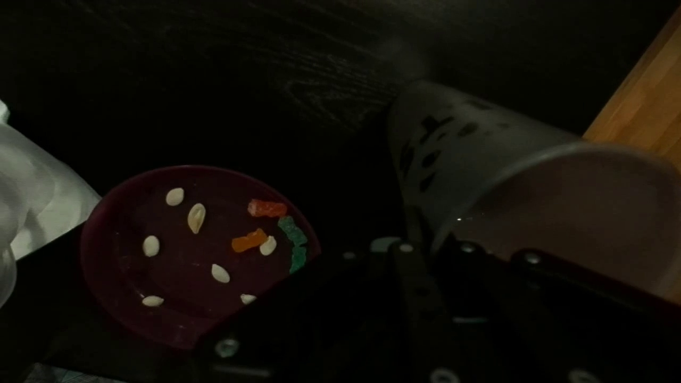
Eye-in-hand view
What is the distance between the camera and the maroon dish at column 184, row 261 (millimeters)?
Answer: About 331 mm from the camera.
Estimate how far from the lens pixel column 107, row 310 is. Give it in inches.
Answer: About 12.9 in from the camera.
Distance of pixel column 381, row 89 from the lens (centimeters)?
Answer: That's 28.1 cm.
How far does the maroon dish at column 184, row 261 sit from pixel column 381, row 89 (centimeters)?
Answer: Around 21.6 cm, point to point.
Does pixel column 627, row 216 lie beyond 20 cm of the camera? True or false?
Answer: false
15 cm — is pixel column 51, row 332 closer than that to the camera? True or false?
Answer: false
